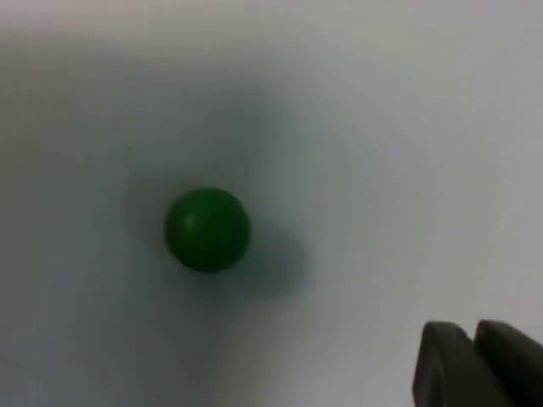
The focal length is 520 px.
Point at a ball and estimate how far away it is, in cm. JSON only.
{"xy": [208, 230], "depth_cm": 25.1}
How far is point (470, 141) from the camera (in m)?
0.311
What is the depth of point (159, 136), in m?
0.297
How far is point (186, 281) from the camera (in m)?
0.286
